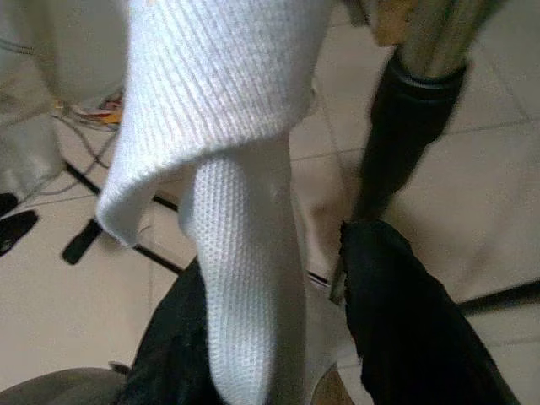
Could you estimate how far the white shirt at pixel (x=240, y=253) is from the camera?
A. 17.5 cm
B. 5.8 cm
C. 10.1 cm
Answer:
B.
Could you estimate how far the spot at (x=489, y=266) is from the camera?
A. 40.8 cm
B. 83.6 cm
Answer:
B.
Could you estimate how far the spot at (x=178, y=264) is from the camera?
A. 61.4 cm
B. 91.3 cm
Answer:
B.
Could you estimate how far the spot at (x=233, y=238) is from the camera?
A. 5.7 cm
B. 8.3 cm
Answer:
A.
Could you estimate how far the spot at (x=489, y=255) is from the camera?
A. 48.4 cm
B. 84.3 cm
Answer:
B.
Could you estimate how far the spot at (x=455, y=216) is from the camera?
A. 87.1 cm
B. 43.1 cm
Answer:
A.
